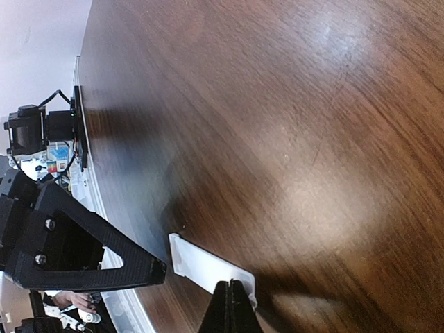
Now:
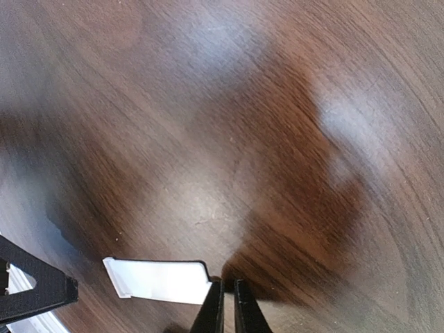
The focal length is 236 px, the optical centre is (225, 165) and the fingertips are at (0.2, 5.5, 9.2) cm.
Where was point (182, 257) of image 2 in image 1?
[233, 255]
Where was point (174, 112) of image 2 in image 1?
[232, 102]
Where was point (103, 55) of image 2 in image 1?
[177, 53]
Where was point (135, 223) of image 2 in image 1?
[199, 213]
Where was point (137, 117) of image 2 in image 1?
[203, 108]
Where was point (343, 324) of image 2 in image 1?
out of view
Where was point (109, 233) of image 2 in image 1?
[178, 219]
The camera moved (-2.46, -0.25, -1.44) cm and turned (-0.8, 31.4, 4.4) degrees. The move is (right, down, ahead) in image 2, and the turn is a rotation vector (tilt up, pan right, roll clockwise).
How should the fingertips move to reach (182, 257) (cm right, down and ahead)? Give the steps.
In image 1: (233, 255)
Lens distortion: small
Without the rotation = (233, 255) rotated by (0.8, -31.4, -4.4) degrees = (101, 268)
Shift in x = 101 − 182 = -81 px
Pixels from centre = 101 − 225 = -124 px
Depth = (focal length × move right − pixels from centre × move ahead) ÷ shift = (236 × (-2.46) − (-124) × (-1.44)) ÷ (-81) = (-580.56 − 178.56) ÷ (-81) = -759.12 ÷ (-81) = 9.4 cm
Right of the camera ≈ -1.8 cm
Down from the camera ≈ 3.9 cm
Offset = (right, down, depth) − fingertips = (-1.8, 3.9, 9.4) − (0.2, 5.5, 9.2) = (-2.0, -1.6, 0.2) cm
Between the fingers? maybe
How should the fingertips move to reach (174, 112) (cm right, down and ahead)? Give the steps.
In image 1: (232, 102)
Lens distortion: small
Without the rotation = (232, 102) rotated by (0.8, -31.4, -4.4) degrees = (84, 93)
Shift in x = 84 − 174 = -90 px
Pixels from centre = 84 − 225 = -141 px
Depth = (focal length × move right − pixels from centre × move ahead) ÷ shift = (236 × (-2.46) − (-141) × (-1.44)) ÷ (-90) = (-580.56 − 203.04) ÷ (-90) = -783.6 ÷ (-90) = 8.7 cm
Right of the camera = (x − centre x) × depth ÷ focal length = (174 − 225) × 8.7 ÷ 236 = -1.9 cm
Down from the camera = (y − centre y) × depth ÷ focal length = (112 − 165) × 8.7 ÷ 236 = -2.0 cm
Offset = (right, down, depth) − fingertips = (-1.9, -2.0, 8.7) − (0.2, 5.5, 9.2) = (-2.1, -7.5, -0.5) cm
Between the fingers? no
